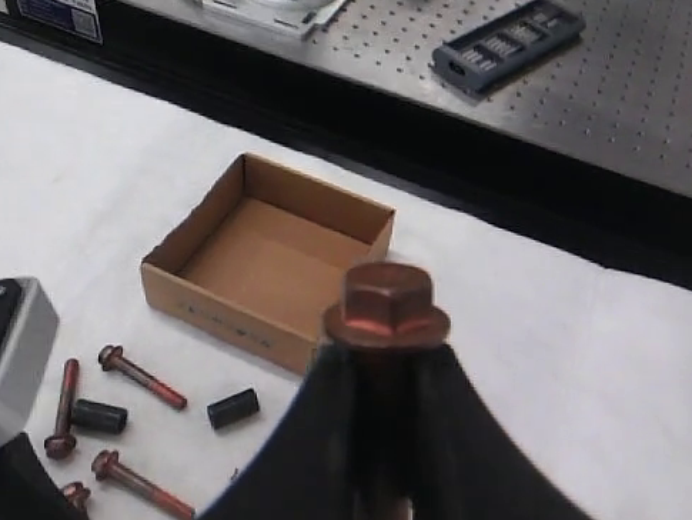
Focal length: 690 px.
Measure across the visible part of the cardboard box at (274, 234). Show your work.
Real size ≈ 16.2 cm
Opposite edges: (224, 342), (303, 174)
Apparent size = sqrt((303 - 224)^2 + (342 - 174)^2) = 186 px
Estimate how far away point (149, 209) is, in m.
0.644
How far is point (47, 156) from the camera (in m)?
0.675
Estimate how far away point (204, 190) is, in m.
0.667
